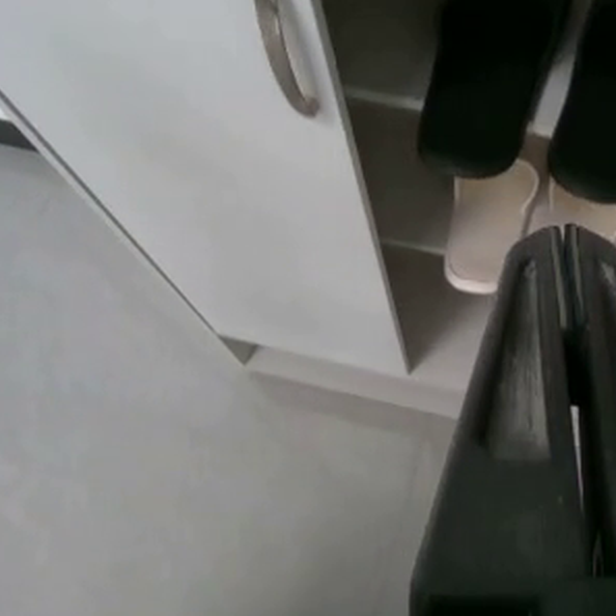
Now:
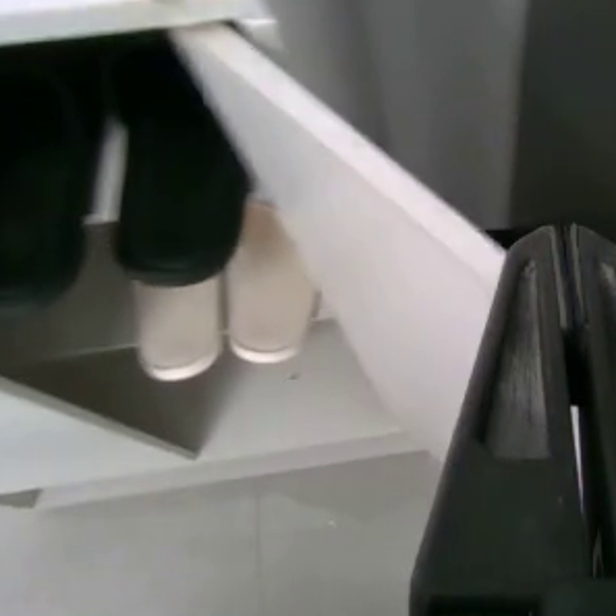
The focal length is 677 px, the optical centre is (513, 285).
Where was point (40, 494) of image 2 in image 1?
[257, 352]
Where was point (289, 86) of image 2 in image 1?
out of view
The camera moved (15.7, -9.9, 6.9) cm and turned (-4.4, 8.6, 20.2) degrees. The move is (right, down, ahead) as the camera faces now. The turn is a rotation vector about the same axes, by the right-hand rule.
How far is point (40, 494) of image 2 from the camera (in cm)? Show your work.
Same point in image 1: (257, 352)
Lens distortion: small
Corrected for the turn = (257, 352) rotated by (4.4, -8.6, -20.2) degrees = (172, 411)
Shift in x = 172 − 40 = 132 px
Pixels from centre = 172 − 513 = -341 px
Depth = (focal length × move right − pixels from centre × move ahead) / shift = (677 × 15.7 − (-341) × 6.9) / 132 = (10628.9 − (-2352.9)) / 132 = 12981.8 / 132 = 98.3 cm
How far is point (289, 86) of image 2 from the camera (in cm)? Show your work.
Same point in image 1: out of view, so can't triangulate
Estimated depth ≈ 21.0 cm
